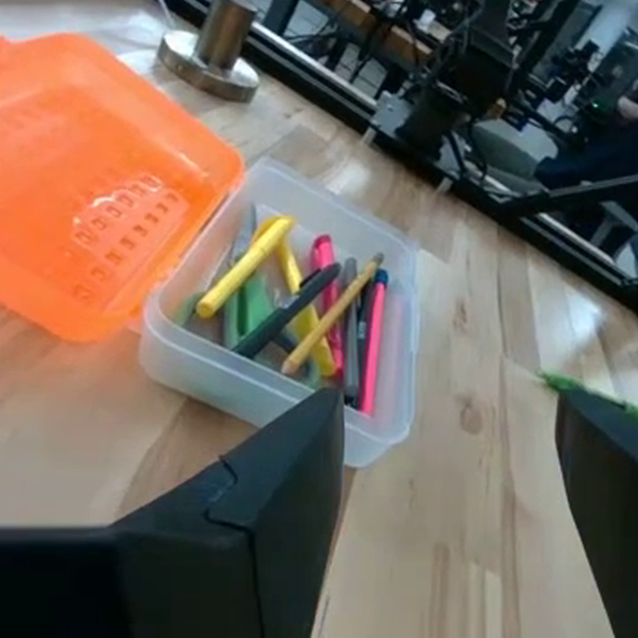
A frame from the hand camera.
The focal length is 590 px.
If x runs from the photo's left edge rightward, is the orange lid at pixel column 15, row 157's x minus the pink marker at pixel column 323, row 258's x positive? no
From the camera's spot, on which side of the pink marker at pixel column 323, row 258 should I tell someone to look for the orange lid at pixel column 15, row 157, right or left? left
